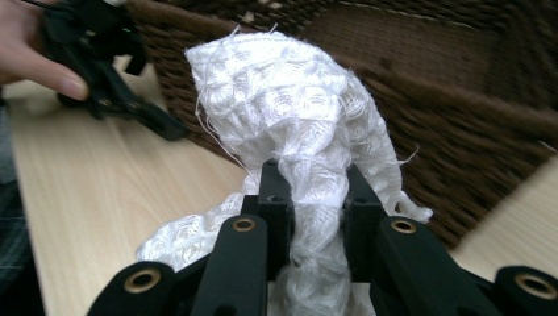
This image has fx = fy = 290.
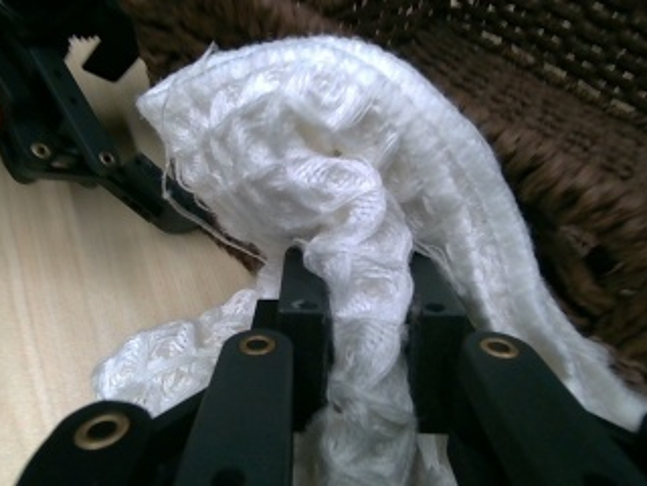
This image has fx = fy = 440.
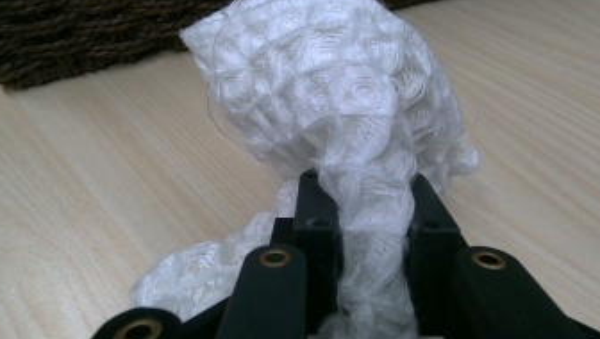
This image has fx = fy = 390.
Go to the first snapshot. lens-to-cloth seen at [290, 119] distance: 0.09 metres
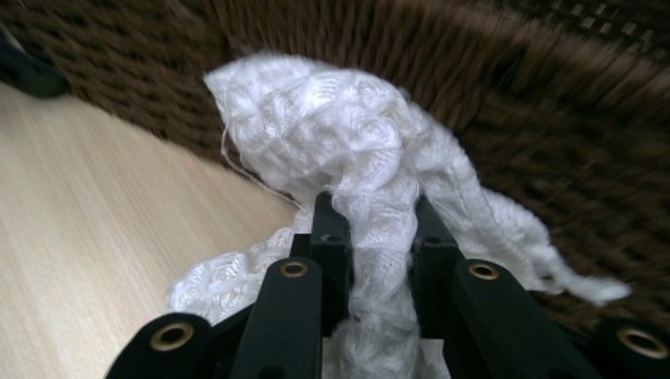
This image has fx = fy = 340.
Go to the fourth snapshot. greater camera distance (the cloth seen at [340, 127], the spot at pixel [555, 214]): The spot at pixel [555, 214]
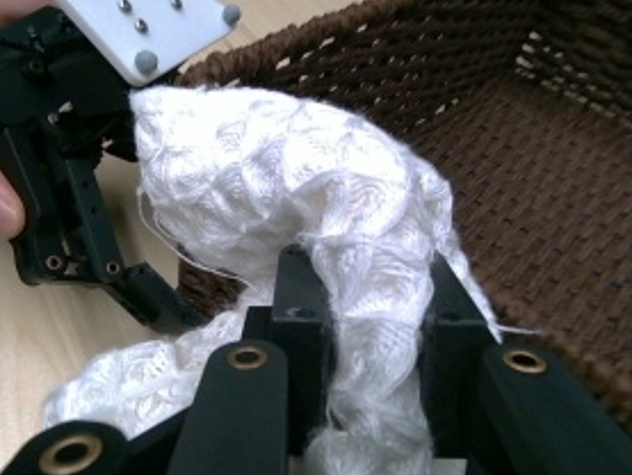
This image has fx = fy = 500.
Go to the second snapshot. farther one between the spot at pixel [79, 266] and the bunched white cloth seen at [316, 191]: The spot at pixel [79, 266]
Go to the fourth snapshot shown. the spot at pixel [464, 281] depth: 0.07 metres
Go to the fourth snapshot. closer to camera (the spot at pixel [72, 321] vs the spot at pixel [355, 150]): The spot at pixel [355, 150]
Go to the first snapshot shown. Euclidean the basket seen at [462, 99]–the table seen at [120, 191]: 0.24 metres
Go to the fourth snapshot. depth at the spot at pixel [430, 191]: 0.09 metres
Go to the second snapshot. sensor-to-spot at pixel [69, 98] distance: 0.16 metres
